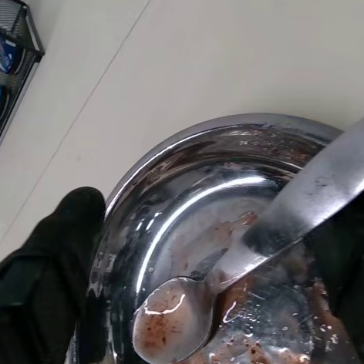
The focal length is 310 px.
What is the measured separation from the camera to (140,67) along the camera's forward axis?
0.220 m

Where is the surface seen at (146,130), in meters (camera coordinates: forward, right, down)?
(0.200, -0.023, -0.034)

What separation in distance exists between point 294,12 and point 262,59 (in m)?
0.024

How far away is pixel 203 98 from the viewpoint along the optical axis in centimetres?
17.0

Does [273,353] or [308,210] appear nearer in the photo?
[308,210]

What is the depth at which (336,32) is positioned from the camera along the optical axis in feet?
0.403

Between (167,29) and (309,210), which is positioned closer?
(309,210)

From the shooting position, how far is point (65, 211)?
0.275ft

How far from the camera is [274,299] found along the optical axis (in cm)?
11.8

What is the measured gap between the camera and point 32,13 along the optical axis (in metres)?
0.451

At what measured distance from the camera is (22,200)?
327 millimetres

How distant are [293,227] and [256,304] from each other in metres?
0.057

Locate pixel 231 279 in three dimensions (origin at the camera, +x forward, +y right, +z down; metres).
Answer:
(0.120, 0.020, 0.039)

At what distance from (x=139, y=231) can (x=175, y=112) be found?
0.075 metres

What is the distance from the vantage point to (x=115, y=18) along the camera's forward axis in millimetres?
260

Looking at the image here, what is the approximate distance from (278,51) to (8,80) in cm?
45.8

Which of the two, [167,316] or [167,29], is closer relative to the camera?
[167,316]

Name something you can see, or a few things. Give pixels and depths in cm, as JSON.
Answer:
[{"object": "spoon", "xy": [267, 230], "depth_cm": 8.8}]
